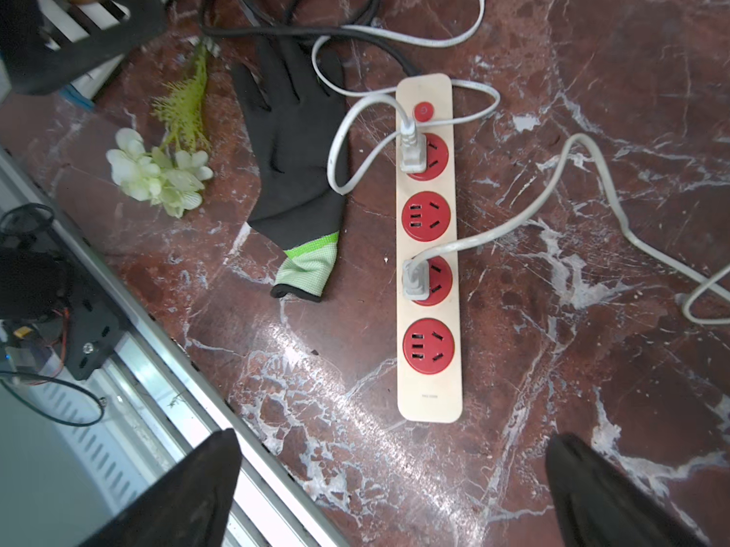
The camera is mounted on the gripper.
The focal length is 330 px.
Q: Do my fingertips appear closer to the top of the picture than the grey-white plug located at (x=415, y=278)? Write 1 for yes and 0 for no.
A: 0.
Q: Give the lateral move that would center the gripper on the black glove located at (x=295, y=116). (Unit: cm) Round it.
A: 9 cm to the left.
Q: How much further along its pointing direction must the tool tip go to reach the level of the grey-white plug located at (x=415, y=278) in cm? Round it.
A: 12 cm.
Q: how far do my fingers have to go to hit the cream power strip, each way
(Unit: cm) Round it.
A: 2 cm to the right / 2 cm up / 18 cm forward.
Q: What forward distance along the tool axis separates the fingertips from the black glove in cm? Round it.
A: 26 cm.
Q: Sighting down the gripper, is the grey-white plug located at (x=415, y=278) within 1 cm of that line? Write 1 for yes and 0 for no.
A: 0
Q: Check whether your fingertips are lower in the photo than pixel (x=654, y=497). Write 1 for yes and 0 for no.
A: 0.
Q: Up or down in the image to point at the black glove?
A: Up.
